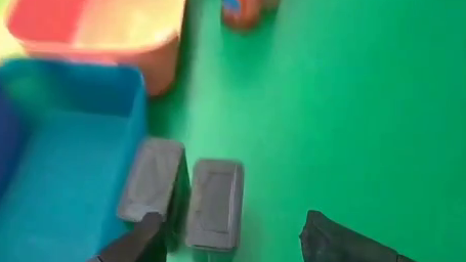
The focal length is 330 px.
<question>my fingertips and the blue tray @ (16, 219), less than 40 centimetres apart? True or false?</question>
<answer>True</answer>
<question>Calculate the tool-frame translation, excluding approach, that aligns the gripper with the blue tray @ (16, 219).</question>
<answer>Left by 17.3 centimetres, then down by 8.2 centimetres</answer>
